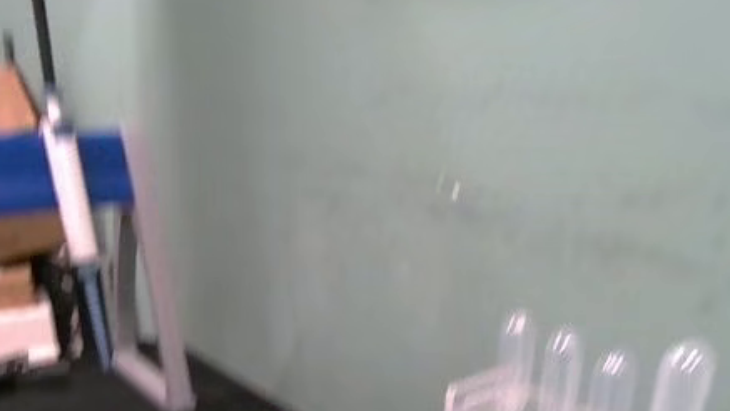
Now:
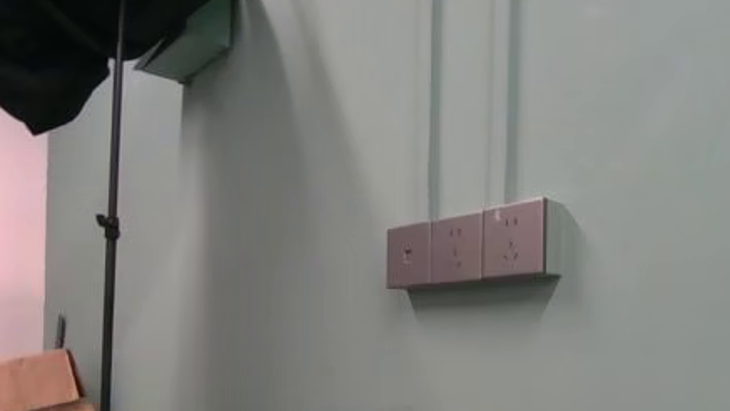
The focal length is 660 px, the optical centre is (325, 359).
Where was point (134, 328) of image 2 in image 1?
[84, 33]
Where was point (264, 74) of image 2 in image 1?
out of view
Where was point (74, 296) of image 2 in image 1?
[13, 5]
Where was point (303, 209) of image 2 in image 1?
out of view
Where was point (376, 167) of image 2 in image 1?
out of view
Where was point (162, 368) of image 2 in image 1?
[122, 78]
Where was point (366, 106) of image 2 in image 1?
out of view
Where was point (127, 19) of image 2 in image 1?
out of view
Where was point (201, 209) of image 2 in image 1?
out of view
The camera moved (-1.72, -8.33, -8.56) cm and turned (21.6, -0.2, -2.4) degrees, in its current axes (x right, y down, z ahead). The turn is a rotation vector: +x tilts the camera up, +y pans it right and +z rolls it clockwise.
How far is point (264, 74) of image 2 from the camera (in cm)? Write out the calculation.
Same point in image 1: out of view, so can't triangulate
Depth ≈ 127.4 cm
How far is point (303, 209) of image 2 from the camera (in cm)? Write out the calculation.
Same point in image 1: out of view, so can't triangulate
Depth ≈ 116.8 cm
